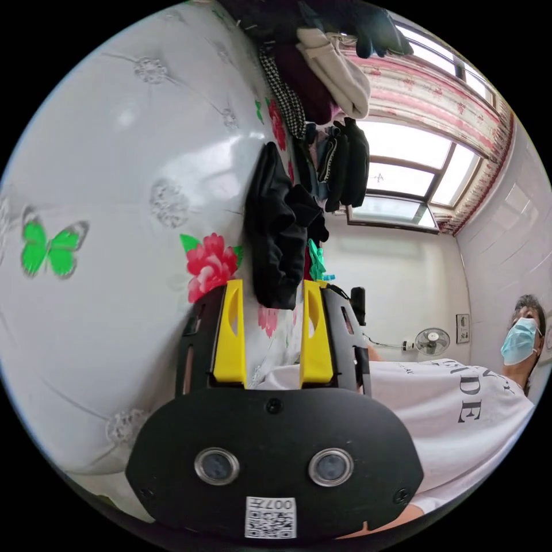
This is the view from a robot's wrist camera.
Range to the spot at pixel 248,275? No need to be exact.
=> Roughly 18 cm.
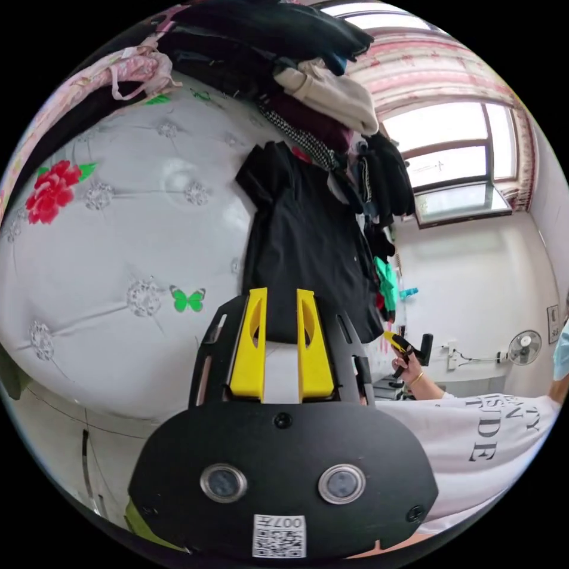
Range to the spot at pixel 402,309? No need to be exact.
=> Roughly 142 cm.
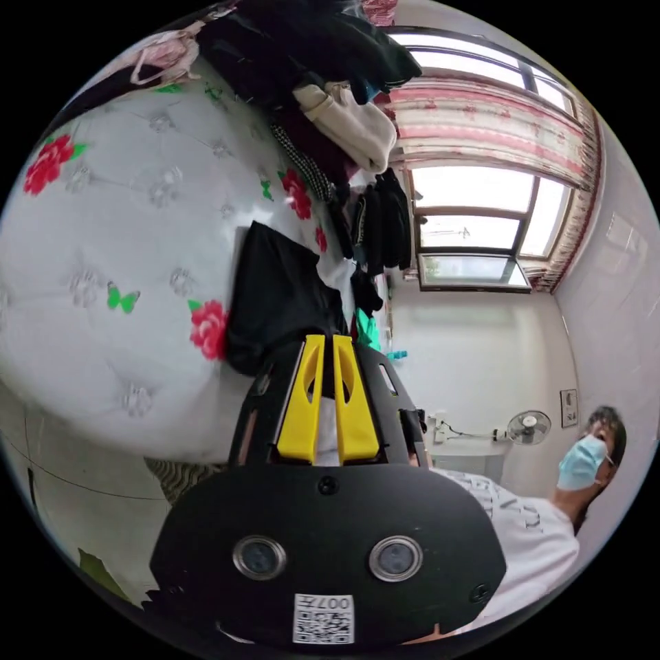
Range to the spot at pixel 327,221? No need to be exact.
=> Roughly 53 cm.
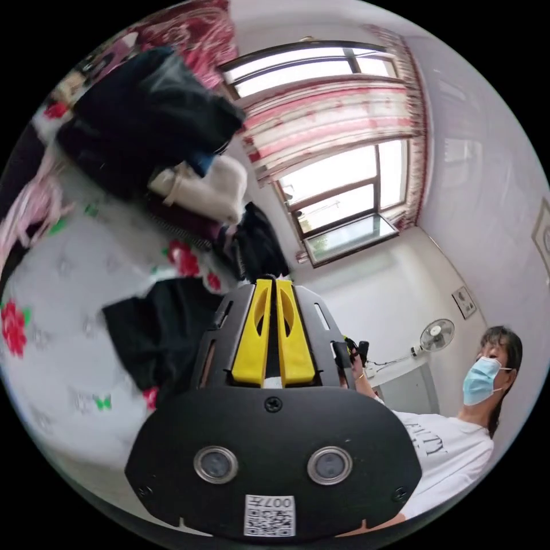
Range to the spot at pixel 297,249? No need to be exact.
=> Roughly 211 cm.
